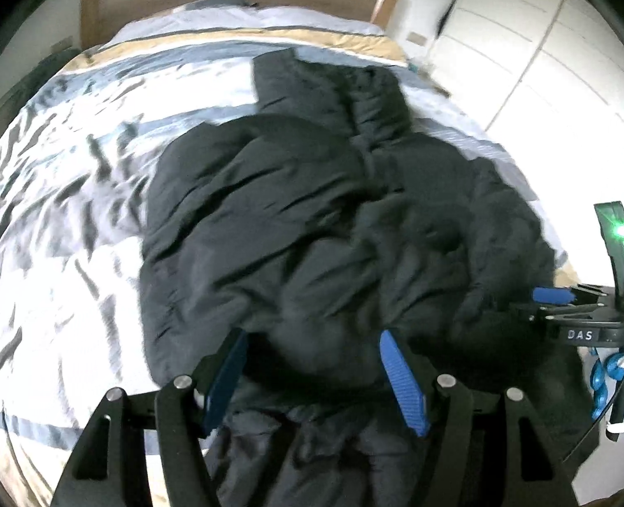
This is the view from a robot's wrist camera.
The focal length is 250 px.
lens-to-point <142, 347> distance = 6 in.
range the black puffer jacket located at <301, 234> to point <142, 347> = 6 in.
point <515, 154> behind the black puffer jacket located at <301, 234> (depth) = 35 in.
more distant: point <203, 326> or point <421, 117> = Point <421, 117>.
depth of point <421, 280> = 6 in.
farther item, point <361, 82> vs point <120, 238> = Point <361, 82>.
